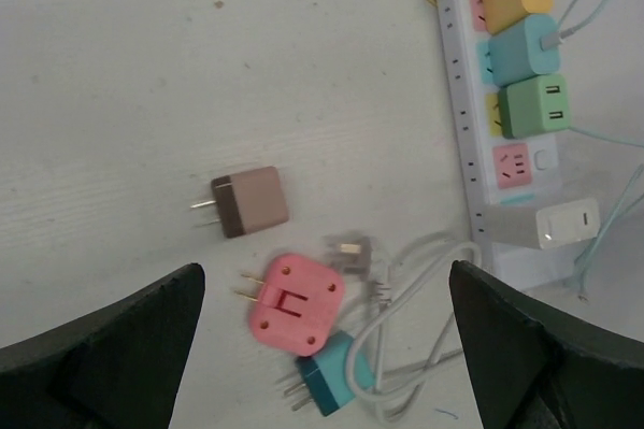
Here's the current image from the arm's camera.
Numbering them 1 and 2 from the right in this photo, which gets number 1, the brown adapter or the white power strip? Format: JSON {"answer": "the white power strip"}
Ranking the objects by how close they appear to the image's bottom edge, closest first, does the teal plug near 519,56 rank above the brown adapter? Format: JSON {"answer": "no"}
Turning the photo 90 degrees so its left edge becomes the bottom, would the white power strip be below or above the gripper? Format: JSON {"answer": "above"}
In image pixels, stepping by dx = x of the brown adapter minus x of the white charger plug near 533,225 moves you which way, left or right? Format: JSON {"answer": "left"}
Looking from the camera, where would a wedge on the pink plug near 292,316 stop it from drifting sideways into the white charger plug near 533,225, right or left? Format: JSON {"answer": "right"}
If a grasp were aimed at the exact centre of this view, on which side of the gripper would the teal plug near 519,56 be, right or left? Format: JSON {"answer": "right"}
